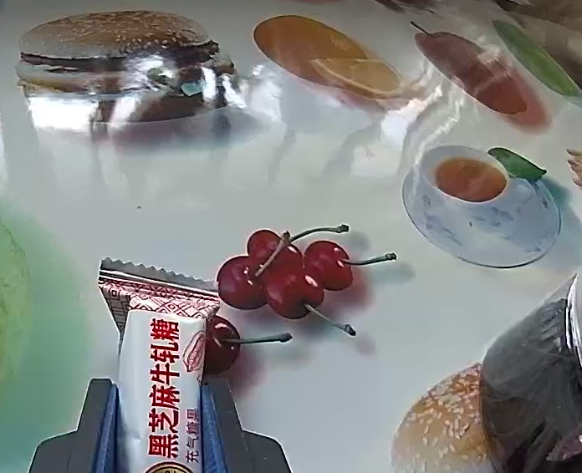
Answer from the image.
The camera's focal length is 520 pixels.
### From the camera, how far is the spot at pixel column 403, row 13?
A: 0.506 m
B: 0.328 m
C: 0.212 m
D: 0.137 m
B

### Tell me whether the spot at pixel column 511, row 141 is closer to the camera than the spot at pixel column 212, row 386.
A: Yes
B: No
B

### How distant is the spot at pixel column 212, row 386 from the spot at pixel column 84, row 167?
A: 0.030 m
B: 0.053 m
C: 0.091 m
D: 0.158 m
C

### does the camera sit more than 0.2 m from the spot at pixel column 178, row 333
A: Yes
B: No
B

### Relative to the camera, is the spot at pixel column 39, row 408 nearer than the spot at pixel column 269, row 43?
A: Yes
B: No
A

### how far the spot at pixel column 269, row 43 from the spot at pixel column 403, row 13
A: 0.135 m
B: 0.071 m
A

